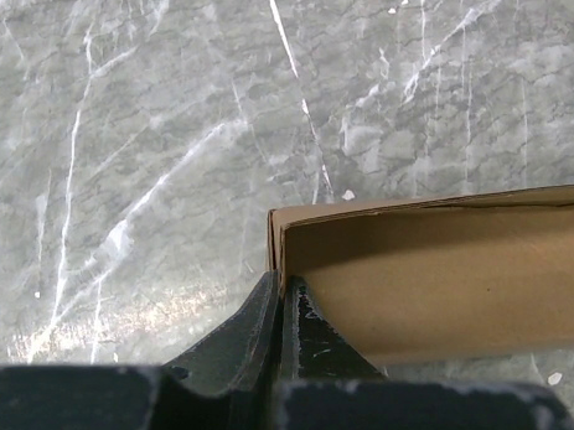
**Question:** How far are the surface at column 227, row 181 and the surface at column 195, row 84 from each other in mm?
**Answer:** 60mm

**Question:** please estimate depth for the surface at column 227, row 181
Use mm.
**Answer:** 261mm

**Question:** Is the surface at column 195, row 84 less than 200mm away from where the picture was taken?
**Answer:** no

